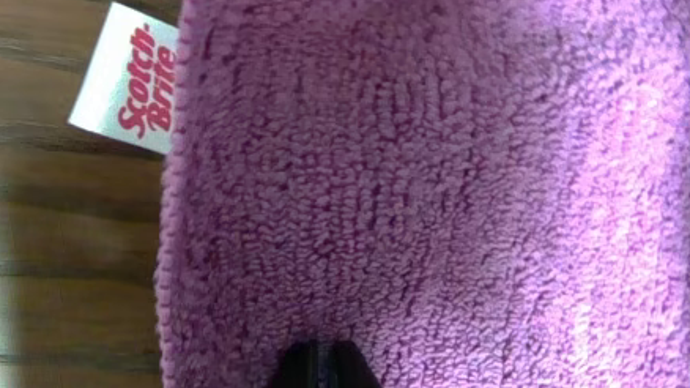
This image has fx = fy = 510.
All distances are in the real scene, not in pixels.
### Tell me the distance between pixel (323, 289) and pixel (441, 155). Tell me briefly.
The distance from pixel (323, 289) to pixel (441, 155) is 1.3 inches.

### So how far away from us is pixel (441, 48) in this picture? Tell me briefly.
Pixel (441, 48) is at a depth of 3.7 inches.

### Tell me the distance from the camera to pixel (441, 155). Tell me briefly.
Judging by eye, pixel (441, 155) is 3.8 inches from the camera.

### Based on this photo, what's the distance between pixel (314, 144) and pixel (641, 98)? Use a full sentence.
In the real scene, pixel (314, 144) and pixel (641, 98) are separated by 2.8 inches, point to point.

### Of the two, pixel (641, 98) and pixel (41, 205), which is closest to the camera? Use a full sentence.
Between pixel (641, 98) and pixel (41, 205), the one that comes first in depth is pixel (41, 205).

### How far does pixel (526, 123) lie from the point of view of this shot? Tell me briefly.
The range from the camera to pixel (526, 123) is 4.0 inches.

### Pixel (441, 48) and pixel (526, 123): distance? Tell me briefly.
distance from pixel (441, 48) to pixel (526, 123) is roughly 0.9 inches

